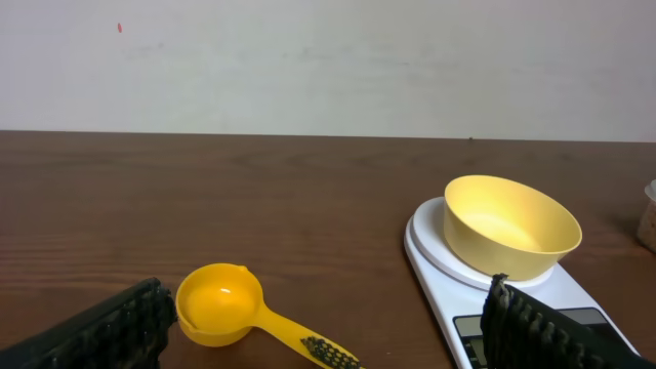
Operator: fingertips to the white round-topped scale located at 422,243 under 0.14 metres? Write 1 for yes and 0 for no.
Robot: 0
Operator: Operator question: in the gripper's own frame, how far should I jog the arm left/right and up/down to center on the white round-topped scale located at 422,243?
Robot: 0.091 metres right; 0.124 metres down
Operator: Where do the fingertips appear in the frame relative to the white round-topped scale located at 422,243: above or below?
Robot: below
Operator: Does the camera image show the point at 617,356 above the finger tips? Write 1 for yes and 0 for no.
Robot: 0
